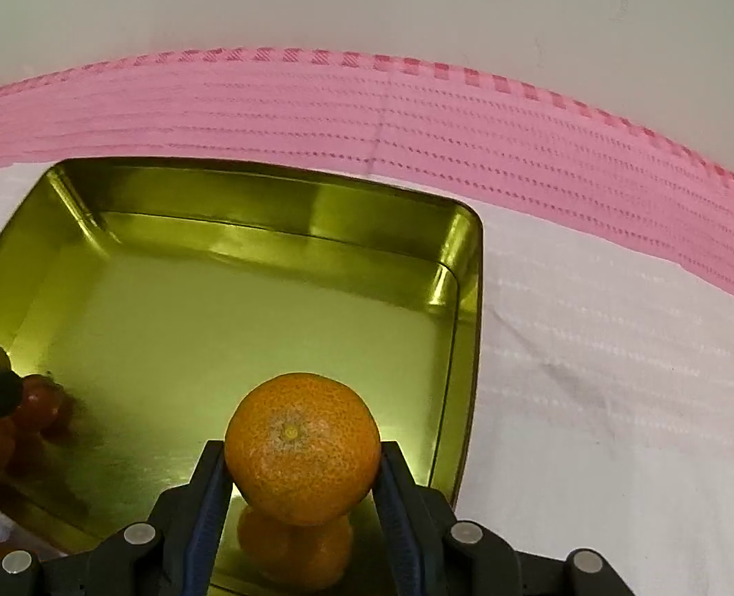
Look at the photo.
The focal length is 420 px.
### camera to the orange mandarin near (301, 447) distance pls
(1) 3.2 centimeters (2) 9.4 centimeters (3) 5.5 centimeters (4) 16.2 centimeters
2

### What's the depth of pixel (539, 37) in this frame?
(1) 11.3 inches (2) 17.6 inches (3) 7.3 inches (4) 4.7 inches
1

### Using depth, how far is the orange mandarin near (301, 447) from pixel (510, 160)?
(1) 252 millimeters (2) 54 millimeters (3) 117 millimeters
1

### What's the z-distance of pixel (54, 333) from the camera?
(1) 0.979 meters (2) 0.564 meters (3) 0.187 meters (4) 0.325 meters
3

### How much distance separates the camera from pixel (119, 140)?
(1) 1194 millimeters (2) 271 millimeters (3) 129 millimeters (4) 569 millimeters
2

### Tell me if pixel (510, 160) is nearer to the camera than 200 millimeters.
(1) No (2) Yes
1

